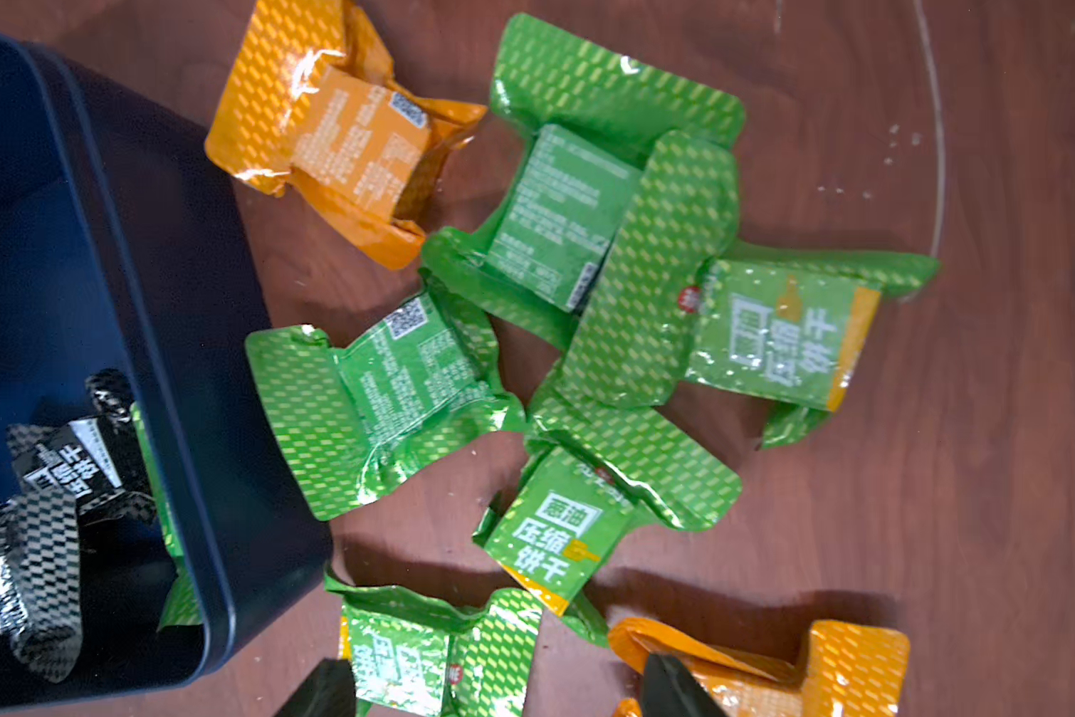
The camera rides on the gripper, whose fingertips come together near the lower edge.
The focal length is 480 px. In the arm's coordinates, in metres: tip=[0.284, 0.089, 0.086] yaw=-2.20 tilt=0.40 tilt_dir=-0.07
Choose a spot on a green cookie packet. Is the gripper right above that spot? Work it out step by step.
Green cookie packet: pixel (592, 107)
Where the gripper would land: (549, 571)
Offset right in the image ≈ 0.011 m
Offset up in the image ≈ 0.123 m
Image right, in the arm's axes = (cos(yaw), sin(yaw)) = (cos(-2.20), sin(-2.20)) = (-0.589, -0.808)
Image up, in the arm's axes = (-sin(yaw), cos(yaw)) = (0.808, -0.589)
Move = offset right · image right + offset up · image up = 0.011 · (-0.589, -0.808) + 0.123 · (0.808, -0.589) = (0.093, -0.081) m
Goal = tip + move = (0.284, 0.089) + (0.093, -0.081) = (0.377, 0.008) m
Distance to move = √(0.093² + (-0.081)²) = 0.123 m
Lined up (within 0.02 m)? 0.123 ≥ 0.02, so no
